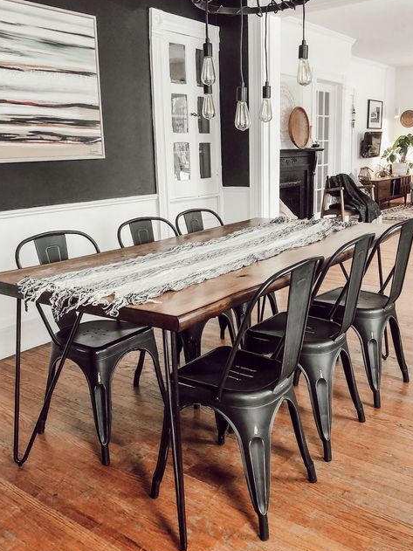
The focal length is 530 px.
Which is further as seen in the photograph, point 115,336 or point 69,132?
point 69,132

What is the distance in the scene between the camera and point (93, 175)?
3.92 m

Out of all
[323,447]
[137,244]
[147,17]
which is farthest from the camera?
[147,17]

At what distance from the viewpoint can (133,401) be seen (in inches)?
112

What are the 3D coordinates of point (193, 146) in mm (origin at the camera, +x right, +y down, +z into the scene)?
(-118, -1163, 4775)

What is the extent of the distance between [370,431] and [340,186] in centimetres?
588

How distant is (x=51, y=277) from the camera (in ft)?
7.23

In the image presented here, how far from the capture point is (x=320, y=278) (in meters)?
2.23

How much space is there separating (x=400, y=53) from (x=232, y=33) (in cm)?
666

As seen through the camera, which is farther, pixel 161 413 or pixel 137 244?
pixel 137 244

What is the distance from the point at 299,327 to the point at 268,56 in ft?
11.2

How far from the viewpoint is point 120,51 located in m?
3.99

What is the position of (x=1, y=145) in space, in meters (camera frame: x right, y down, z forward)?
(-1.26, -0.80, 3.28)

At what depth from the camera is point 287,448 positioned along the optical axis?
2.35 meters

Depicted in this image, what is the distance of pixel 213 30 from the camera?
15.8 ft

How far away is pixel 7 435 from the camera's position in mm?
2530

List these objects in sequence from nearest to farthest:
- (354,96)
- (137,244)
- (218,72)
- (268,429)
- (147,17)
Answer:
1. (268,429)
2. (137,244)
3. (147,17)
4. (218,72)
5. (354,96)

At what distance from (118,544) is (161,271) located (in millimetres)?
1026

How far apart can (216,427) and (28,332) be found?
5.48 ft

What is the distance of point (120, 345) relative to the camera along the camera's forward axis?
2.36m

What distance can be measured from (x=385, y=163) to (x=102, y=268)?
1071 centimetres

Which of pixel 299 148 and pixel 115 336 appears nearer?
pixel 115 336

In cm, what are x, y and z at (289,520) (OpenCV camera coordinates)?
(29, 86, 190)
